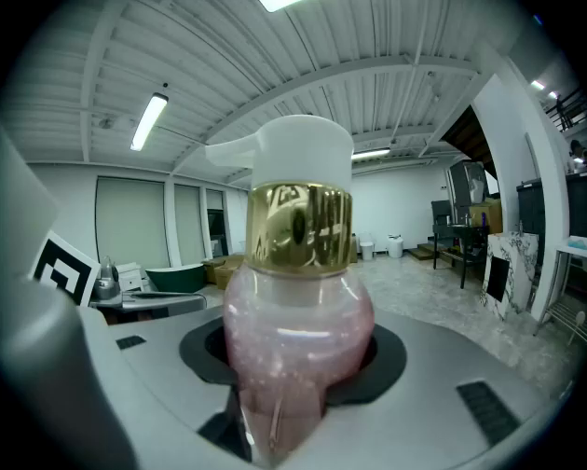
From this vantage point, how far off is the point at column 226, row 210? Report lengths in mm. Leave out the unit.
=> 3914
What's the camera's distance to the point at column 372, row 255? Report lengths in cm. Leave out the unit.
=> 329
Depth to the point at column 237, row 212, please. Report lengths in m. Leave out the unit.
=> 4.24
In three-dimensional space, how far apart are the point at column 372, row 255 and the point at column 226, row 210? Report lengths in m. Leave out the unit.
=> 4.22
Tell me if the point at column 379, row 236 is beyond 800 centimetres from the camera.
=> no
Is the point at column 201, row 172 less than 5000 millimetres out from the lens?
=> yes
